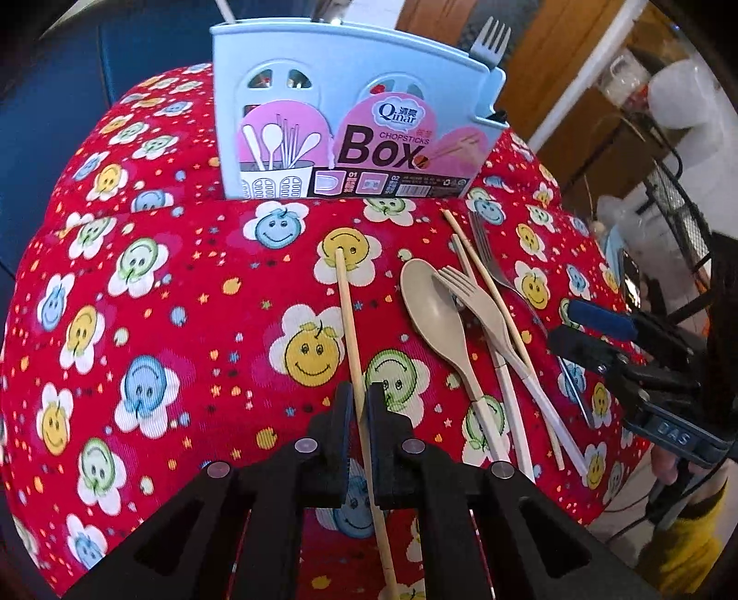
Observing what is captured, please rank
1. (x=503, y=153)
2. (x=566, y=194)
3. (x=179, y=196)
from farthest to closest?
(x=566, y=194) → (x=503, y=153) → (x=179, y=196)

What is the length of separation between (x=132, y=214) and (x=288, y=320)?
0.449 ft

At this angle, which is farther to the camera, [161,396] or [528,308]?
[528,308]

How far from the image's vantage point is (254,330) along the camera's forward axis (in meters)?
0.126

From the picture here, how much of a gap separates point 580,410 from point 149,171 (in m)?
0.363

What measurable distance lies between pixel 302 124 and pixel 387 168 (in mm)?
62

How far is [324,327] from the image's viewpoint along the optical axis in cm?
13.4

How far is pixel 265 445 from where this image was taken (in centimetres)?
10.9

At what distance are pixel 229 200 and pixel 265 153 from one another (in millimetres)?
41

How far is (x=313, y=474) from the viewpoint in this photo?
2.83 inches

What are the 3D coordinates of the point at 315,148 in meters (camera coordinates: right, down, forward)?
(-0.026, -0.092, 0.136)

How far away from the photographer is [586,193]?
0.570 metres

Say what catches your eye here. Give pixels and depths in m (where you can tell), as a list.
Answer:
- single wooden chopstick (348, 323): 0.135 m
- black wire rack (682, 221)

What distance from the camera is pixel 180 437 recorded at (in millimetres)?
100

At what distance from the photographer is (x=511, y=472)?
62 mm

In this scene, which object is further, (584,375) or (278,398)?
(584,375)

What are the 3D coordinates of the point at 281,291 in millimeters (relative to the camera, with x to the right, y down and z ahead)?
(-40, -12, 136)

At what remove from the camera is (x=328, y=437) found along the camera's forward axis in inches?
3.36
